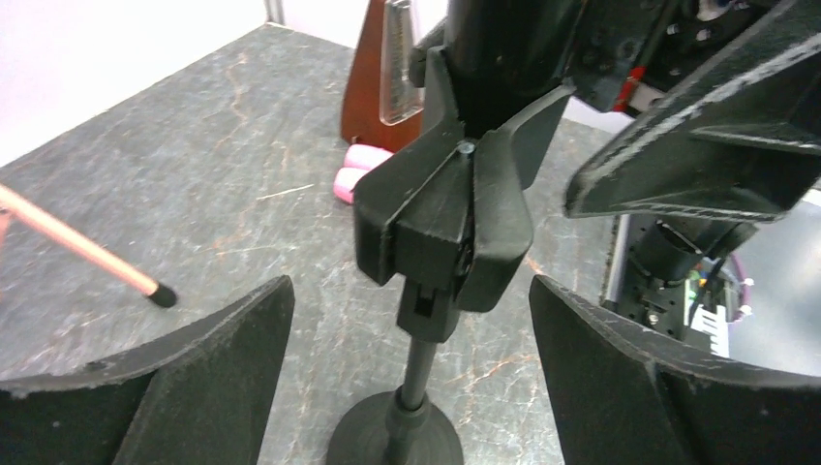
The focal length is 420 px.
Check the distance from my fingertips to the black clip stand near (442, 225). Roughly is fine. 7cm.
